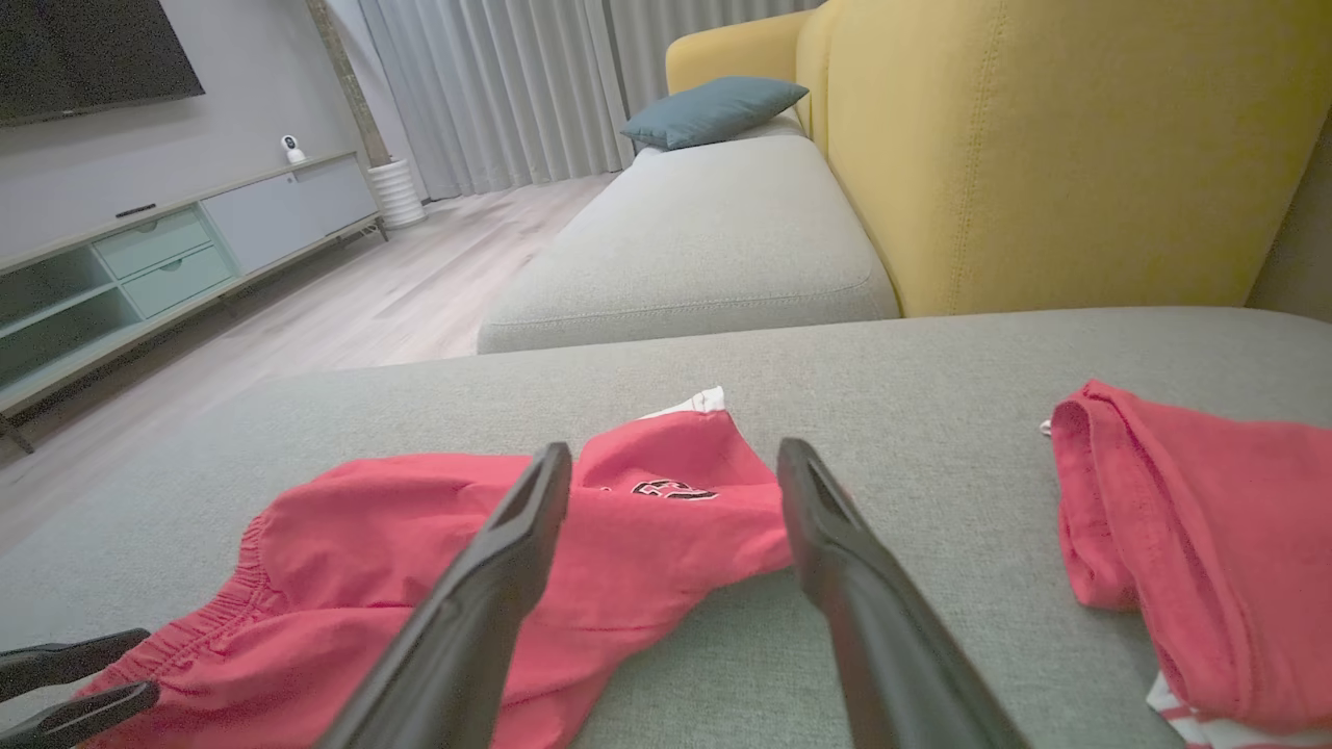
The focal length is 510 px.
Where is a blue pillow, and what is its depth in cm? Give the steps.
Location: (713, 110)
Opposite edges: (633, 142), (796, 83)
Apparent span = sqrt((796 - 633)^2 + (142 - 83)^2) = 173 px
Real span: about 54.1 cm
Depth = focal length * real span / apparent span = 510 * 54.1 / 173 = 159.5 cm
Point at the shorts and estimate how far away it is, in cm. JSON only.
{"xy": [417, 562], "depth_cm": 21.2}
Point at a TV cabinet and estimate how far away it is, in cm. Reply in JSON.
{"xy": [156, 260], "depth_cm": 180.4}
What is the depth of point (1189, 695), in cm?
14.8
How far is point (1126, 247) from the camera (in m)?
0.447
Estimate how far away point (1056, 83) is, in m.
0.395
